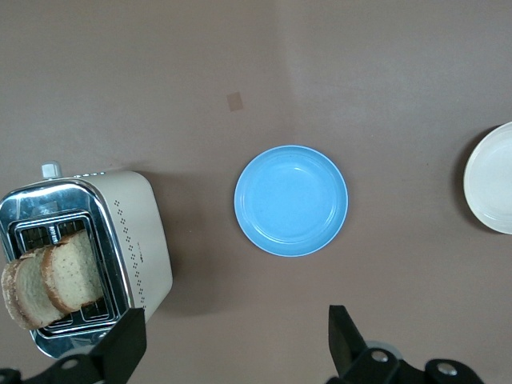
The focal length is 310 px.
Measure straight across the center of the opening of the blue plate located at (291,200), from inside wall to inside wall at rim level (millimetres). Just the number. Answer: 185
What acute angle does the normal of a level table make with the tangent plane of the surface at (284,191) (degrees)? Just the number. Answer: 89
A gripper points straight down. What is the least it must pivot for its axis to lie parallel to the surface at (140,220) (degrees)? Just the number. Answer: 0
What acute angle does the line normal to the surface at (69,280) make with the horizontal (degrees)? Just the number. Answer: 29
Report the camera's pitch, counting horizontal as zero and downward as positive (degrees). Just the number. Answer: 82
